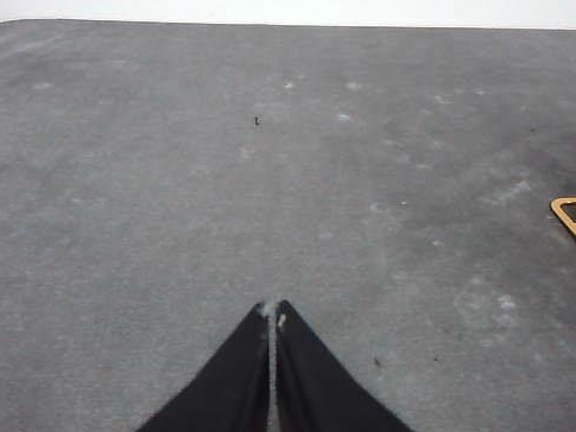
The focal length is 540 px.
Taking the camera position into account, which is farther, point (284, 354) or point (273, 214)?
point (273, 214)

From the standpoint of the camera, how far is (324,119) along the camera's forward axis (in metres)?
0.469

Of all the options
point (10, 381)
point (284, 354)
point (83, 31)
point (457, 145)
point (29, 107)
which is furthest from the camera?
point (83, 31)

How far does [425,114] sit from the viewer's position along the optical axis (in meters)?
0.484

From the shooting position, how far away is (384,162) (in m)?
0.413

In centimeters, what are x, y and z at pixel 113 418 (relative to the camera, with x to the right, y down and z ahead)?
(-7.5, 8.6, 23.4)

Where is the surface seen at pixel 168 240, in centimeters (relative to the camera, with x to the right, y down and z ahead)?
(-7.4, 1.5, 33.0)

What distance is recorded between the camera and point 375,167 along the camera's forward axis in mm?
406

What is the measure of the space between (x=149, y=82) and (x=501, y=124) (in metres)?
0.332

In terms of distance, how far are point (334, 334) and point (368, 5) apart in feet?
1.710

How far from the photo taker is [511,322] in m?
0.287

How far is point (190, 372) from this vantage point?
0.833ft

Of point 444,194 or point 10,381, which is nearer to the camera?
point 10,381

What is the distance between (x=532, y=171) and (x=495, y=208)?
0.064 metres

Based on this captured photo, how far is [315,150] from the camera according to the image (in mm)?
426

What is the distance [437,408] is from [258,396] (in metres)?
0.169

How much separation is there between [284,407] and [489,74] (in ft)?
1.758

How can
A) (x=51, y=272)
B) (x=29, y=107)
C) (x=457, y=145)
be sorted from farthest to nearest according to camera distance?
1. (x=29, y=107)
2. (x=457, y=145)
3. (x=51, y=272)

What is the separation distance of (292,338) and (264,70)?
491 millimetres

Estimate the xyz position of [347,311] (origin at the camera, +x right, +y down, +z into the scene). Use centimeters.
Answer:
(3.1, 5.0, 28.8)

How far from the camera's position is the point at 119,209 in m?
0.355

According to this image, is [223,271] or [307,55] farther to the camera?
[307,55]

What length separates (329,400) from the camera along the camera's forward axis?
0.271ft
